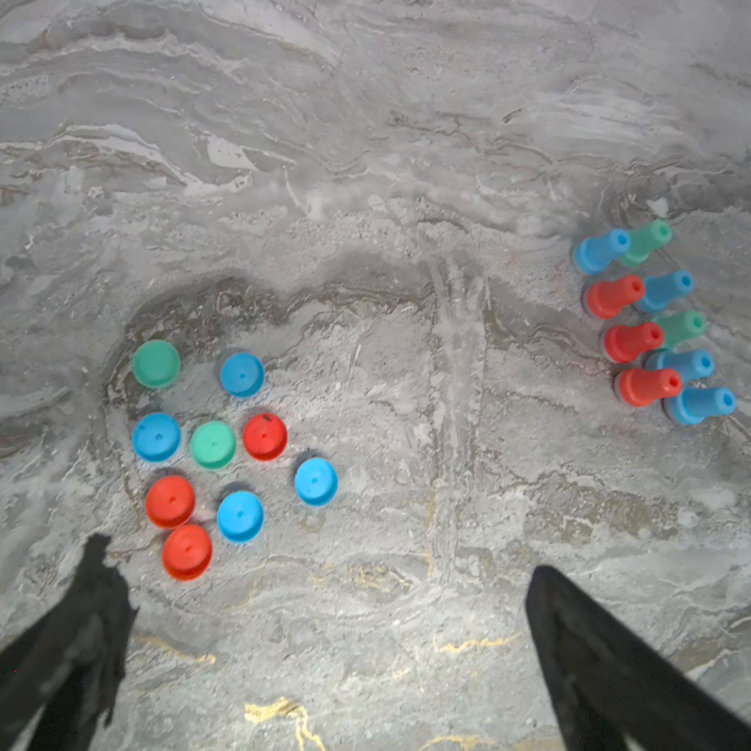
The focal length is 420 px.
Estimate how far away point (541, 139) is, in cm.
34.4
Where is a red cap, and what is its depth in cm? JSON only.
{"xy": [188, 553], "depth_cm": 23.2}
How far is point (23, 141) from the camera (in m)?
0.27
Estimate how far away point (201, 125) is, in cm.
29.2
